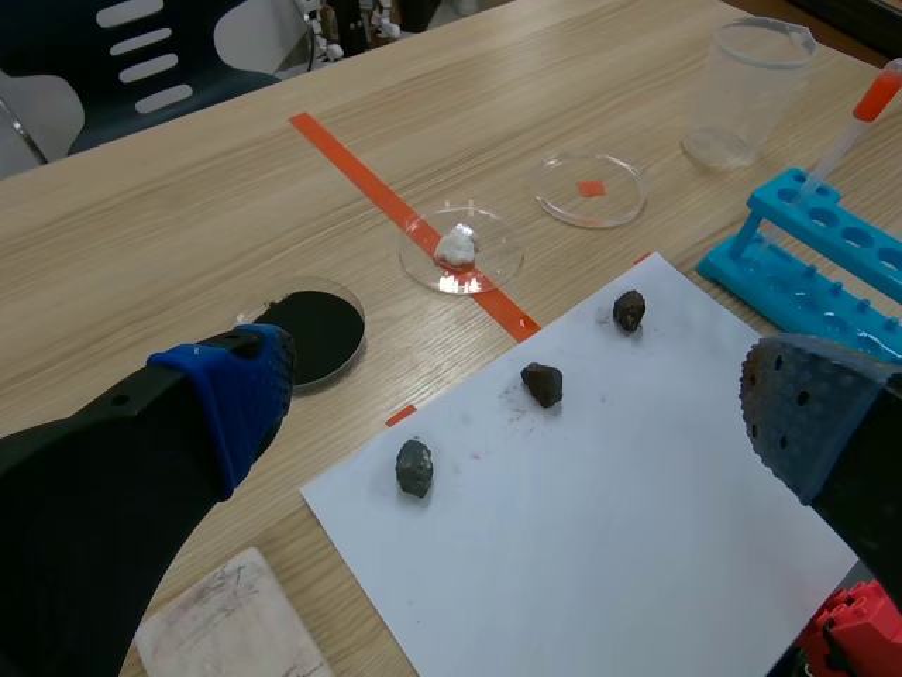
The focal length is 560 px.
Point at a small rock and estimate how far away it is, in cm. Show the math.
Pixel: (543, 380)
Opposite edges: (533, 364), (558, 401)
Size in the image = √((558 − 533)² + (401 − 364)²) = 45 px
Real size ≈ 2.7 cm
Depth = focal length × real size / size in the image = 560 × 2.7 / 45 = 33.6 cm
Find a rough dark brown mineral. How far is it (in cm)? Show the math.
Pixel: (630, 303)
Opposite edges: (617, 324), (643, 298)
Size in the image = √((643 − 617)² + (324 − 298)²) = 37 px
Real size ≈ 2.4 cm
Depth = focal length × real size / size in the image = 560 × 2.4 / 37 = 36.3 cm
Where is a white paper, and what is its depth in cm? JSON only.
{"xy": [609, 535], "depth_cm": 29.0}
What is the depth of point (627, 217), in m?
0.44
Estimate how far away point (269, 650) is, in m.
0.24
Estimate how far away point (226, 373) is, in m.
0.09
